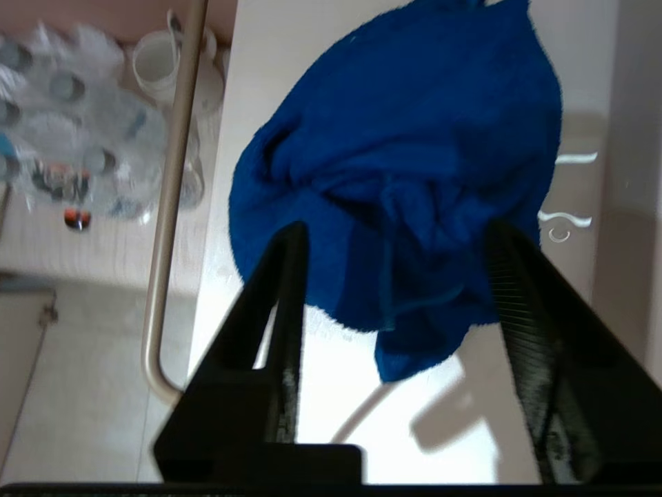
**Question:** Tell me the distance from the viewpoint to the spot at pixel (438, 174).
**Answer:** Maybe 171 mm.

**Question:** The spot at pixel (283, 28) or the spot at pixel (301, 175): which one is nearer the camera?
**Answer:** Pretty sure it's the spot at pixel (301, 175).

**Question:** Camera-to-spot at pixel (449, 388) range?
**Answer:** 224 mm or so.

**Question:** Camera distance of the spot at pixel (458, 55)?
**Answer:** Somewhere near 185 mm.

**Question:** Range to the spot at pixel (557, 72)?
**Answer:** The depth is 229 mm.

**Question:** Find the depth of the spot at pixel (363, 359).
**Answer:** It's about 236 mm away.

**Question:** Report the point-to-point distance between the spot at pixel (557, 72) and the spot at pixel (449, 388).
**Answer:** ~175 mm

**Question:** Next, the distance between the spot at pixel (301, 175) and the spot at pixel (363, 359).
**Answer:** Roughly 105 mm.

